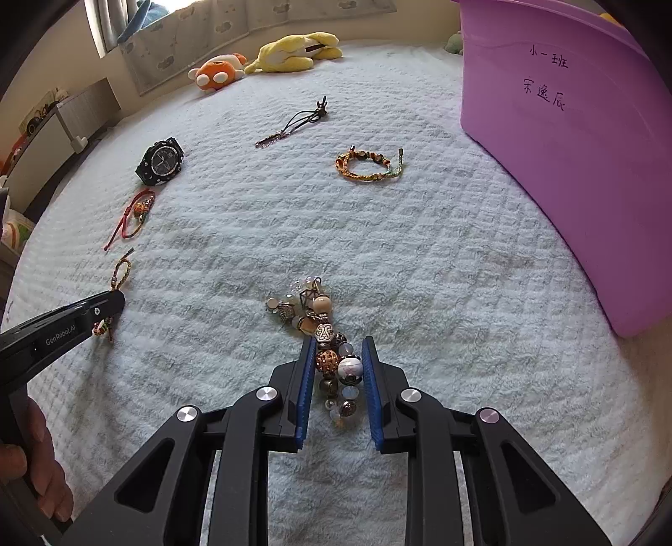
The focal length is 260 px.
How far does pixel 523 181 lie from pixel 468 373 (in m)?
0.188

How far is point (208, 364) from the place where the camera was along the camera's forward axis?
131 millimetres

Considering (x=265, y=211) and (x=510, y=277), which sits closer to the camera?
(x=510, y=277)

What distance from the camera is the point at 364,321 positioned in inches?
5.37

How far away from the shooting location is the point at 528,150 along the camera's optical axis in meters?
0.154

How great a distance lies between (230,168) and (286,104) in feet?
0.574

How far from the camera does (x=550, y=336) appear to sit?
118 mm

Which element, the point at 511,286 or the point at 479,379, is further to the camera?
the point at 511,286

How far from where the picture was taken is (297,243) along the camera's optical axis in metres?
0.166

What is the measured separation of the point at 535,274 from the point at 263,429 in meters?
0.184

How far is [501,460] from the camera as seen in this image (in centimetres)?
4.6

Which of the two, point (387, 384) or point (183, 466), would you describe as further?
point (387, 384)

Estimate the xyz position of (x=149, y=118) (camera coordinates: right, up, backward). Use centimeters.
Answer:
(-55.6, 49.7, -48.4)

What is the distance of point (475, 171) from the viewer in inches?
7.86

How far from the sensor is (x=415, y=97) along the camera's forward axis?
0.307 meters

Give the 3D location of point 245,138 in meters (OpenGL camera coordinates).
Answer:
(-0.116, 0.186, -0.270)

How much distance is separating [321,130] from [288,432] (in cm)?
28.7
